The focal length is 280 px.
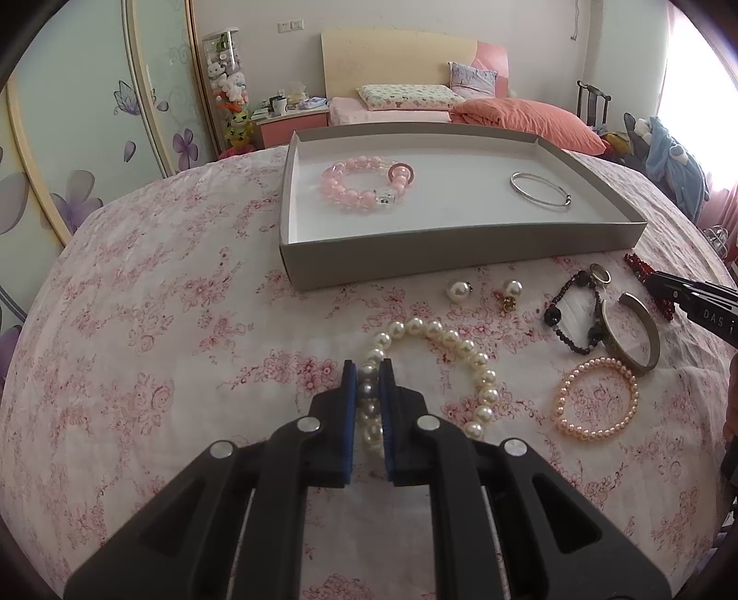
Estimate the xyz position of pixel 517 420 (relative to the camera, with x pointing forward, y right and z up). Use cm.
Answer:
(11.1, 7.0, -5.6)

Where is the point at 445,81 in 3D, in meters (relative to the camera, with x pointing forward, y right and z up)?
(1.626, 0.598, 1.687)

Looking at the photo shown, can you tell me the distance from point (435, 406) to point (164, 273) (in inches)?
8.28

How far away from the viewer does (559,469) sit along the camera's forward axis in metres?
0.093

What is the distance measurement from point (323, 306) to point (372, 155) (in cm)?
20.5

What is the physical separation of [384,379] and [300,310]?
0.073 meters

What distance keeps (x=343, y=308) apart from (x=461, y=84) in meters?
2.264

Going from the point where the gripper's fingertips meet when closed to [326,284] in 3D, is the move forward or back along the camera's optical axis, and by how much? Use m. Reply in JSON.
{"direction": "forward", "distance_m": 0.030}

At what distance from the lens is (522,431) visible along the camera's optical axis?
108 millimetres

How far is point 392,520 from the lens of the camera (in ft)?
0.288

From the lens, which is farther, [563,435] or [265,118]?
[265,118]

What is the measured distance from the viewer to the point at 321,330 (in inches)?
5.78

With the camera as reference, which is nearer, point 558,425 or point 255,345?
point 558,425

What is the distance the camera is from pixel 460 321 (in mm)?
149

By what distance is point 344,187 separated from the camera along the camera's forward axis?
23.4 centimetres

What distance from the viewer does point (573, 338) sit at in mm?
137

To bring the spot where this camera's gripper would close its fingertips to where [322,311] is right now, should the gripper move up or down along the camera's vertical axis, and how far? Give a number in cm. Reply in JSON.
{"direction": "up", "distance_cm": 2.9}

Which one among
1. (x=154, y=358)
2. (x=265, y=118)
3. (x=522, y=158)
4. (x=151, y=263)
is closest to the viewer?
(x=154, y=358)

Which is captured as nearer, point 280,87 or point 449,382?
point 449,382

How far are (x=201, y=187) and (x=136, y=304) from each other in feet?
0.569

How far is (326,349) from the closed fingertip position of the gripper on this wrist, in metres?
0.025

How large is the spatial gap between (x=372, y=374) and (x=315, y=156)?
253 millimetres

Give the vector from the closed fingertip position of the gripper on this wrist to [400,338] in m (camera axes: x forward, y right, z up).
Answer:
(0.012, 0.017, 0.016)

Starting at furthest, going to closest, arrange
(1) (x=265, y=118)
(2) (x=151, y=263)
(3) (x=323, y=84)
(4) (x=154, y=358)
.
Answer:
(3) (x=323, y=84) > (1) (x=265, y=118) > (2) (x=151, y=263) > (4) (x=154, y=358)

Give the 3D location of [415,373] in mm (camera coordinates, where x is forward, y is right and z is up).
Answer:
(130, 23, -34)

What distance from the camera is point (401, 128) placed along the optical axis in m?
0.282

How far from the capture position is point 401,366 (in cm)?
13.3
